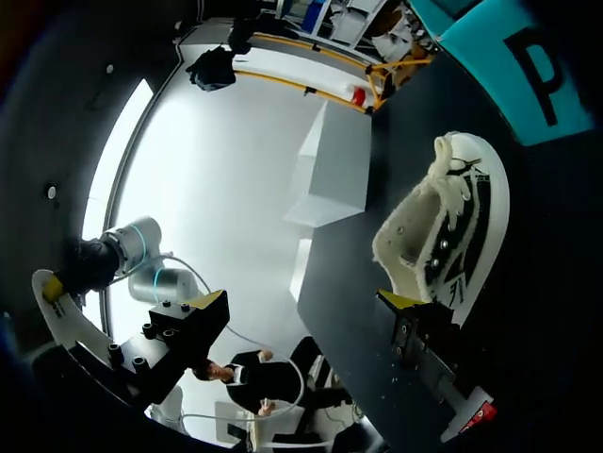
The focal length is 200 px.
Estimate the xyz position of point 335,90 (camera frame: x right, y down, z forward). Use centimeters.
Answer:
(38.9, -155.3, 191.0)

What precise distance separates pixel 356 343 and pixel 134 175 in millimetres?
2177

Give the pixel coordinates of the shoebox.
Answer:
(509, 57)

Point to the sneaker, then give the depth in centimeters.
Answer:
(452, 236), 13.4 centimeters

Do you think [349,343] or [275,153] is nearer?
[349,343]

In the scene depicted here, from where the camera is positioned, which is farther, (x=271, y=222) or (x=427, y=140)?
(x=271, y=222)

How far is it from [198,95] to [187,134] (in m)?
0.506

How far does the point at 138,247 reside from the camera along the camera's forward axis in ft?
1.039

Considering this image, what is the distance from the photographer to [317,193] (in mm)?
426

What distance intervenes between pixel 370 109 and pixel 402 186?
1343 mm

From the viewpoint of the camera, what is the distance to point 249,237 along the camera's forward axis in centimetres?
161.0

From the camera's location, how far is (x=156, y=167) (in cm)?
145.4

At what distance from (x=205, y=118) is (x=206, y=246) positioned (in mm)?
1229

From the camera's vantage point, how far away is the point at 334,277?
0.528 metres

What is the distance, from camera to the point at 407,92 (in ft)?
1.081

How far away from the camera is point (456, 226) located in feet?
0.437

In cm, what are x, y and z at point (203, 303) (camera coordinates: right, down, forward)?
(-5.0, 4.0, 8.6)

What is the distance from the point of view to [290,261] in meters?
1.673

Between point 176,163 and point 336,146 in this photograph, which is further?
point 176,163
